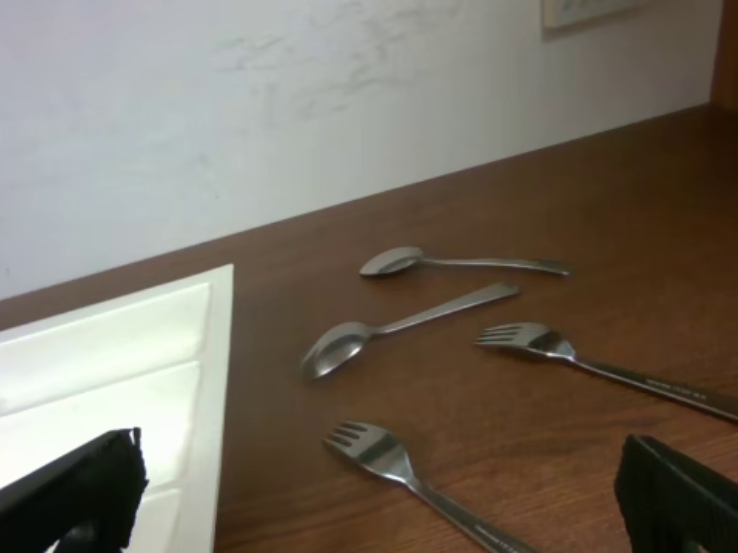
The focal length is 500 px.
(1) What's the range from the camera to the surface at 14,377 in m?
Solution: 0.424
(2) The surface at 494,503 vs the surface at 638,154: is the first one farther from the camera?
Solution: no
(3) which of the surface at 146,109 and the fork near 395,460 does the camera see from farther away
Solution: surface at 146,109
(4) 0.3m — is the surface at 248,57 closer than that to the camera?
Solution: no
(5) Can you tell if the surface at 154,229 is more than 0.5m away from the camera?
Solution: yes
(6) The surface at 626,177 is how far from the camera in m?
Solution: 0.532
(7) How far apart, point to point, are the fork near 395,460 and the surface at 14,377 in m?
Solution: 0.343
